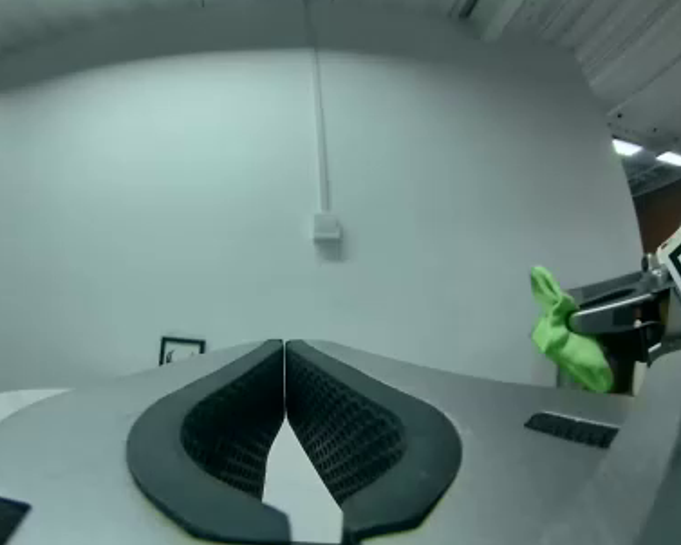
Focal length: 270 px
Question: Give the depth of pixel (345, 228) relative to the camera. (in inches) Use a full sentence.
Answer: From the viewpoint of this photo, pixel (345, 228) is 37.0 in away.

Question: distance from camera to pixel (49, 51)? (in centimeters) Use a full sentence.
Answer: Pixel (49, 51) has a depth from the camera of 65.9 cm.

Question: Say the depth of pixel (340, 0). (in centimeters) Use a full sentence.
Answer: In camera coordinates, pixel (340, 0) has a depth of 100.4 cm.

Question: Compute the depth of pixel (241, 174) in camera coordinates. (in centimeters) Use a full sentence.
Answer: In camera coordinates, pixel (241, 174) has a depth of 87.9 cm.

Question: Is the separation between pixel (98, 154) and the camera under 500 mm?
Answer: No.

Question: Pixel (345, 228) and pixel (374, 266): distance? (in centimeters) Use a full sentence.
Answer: Pixel (345, 228) and pixel (374, 266) are 16.1 cm apart.

